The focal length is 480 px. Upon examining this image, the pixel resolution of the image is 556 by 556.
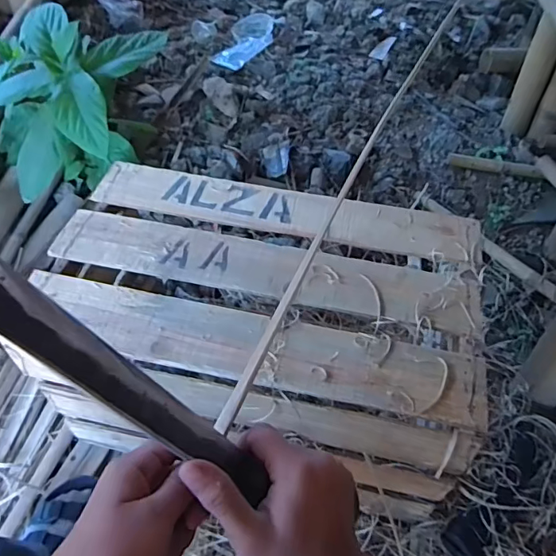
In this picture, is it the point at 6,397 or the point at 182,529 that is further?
the point at 6,397

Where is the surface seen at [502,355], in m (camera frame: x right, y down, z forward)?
(0.460, 0.157, 1.000)

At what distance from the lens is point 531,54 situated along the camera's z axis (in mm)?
1347

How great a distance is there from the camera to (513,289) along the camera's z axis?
44.99 inches

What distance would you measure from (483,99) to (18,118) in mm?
1419

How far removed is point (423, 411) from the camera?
1.730 feet

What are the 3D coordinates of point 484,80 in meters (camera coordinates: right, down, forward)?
(0.722, -0.693, 1.678)

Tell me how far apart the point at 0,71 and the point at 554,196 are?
144.5 centimetres

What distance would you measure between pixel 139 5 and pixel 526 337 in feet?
5.995

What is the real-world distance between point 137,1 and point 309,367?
6.197 feet

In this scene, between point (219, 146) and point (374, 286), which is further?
point (219, 146)

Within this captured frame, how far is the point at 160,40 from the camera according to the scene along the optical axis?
1092 millimetres

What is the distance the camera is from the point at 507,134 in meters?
1.494

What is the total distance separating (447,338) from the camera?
599 mm

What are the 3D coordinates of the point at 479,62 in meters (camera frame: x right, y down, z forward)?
(0.712, -0.764, 1.690)

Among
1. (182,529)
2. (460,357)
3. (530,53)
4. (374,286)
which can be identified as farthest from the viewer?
(530,53)

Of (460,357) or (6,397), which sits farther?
(6,397)

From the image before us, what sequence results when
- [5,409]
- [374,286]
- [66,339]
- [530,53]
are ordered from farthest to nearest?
1. [530,53]
2. [5,409]
3. [374,286]
4. [66,339]

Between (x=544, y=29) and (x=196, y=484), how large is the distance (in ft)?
4.878

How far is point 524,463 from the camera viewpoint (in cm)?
82.2

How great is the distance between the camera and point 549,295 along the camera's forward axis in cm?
104.0

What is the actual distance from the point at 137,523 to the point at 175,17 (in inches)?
80.11

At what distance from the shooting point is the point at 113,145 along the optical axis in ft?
3.685
